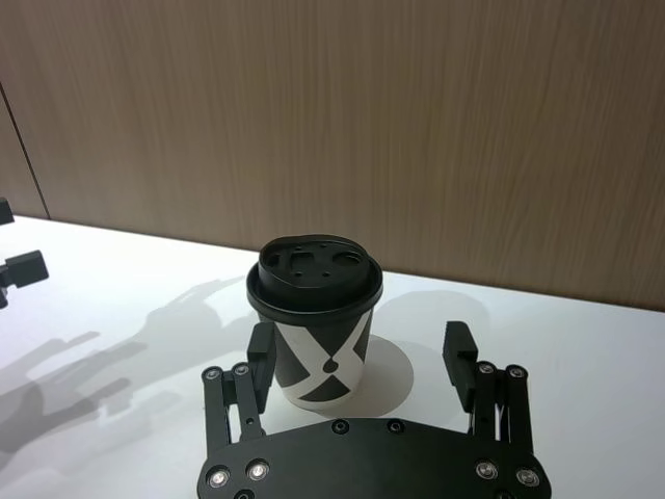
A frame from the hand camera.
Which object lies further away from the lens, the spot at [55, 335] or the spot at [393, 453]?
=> That would be the spot at [55, 335].
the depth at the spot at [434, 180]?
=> About 15.4 inches.
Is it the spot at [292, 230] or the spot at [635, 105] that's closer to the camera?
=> That would be the spot at [635, 105].
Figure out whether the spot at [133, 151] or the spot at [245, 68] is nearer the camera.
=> I'd say the spot at [245, 68].
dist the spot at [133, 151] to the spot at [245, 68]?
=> approx 7.4 inches
